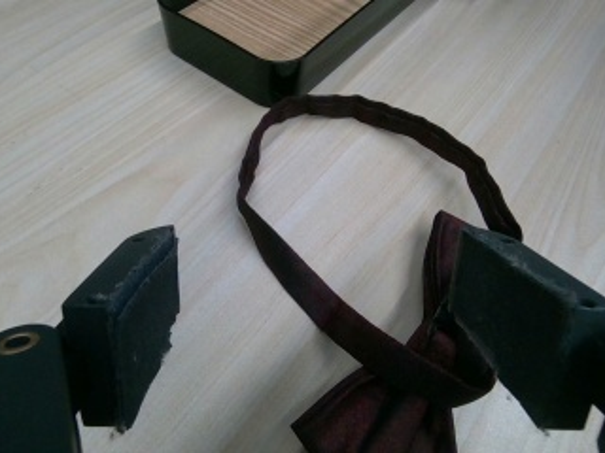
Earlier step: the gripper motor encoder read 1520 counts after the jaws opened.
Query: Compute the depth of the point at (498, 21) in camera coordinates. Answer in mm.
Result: 293 millimetres.
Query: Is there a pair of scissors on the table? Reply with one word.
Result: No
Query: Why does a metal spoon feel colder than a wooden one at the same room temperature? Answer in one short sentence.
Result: Metal conducts heat away from your hand faster than wood does.
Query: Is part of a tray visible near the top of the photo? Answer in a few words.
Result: Yes, part of one is.
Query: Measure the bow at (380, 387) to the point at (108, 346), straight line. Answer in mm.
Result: 106 millimetres.
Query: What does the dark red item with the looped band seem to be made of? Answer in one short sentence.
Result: It seems to be made of fabric.
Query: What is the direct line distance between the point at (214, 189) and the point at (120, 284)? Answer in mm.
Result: 125 millimetres.
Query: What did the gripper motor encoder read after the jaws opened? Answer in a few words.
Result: 1520 counts
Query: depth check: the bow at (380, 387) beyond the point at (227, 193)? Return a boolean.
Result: False
